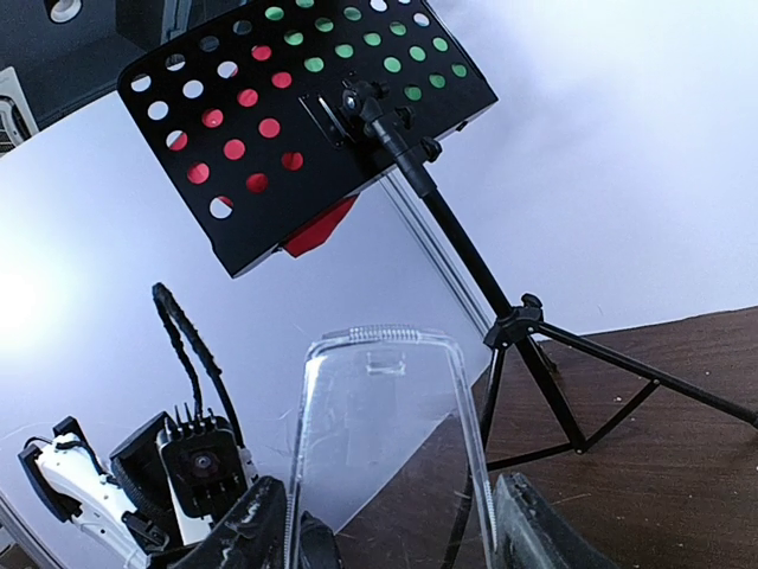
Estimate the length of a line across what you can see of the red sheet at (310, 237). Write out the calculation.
Real span ≈ 8.5 cm
Endpoints: (289, 253), (350, 209)
Span in the image = √((350 − 289)² + (253 − 209)²) = 75 px
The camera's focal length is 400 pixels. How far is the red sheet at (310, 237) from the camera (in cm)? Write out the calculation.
Distance = focal length × real span / span in the image = 400 × 8.5 / 75 = 45.3 cm
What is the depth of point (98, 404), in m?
0.534
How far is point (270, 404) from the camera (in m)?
0.684
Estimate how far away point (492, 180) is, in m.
0.707
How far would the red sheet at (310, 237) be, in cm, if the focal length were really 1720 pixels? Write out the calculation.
Distance = focal length × real span / span in the image = 1720 × 8.5 / 75 = 194.9 cm
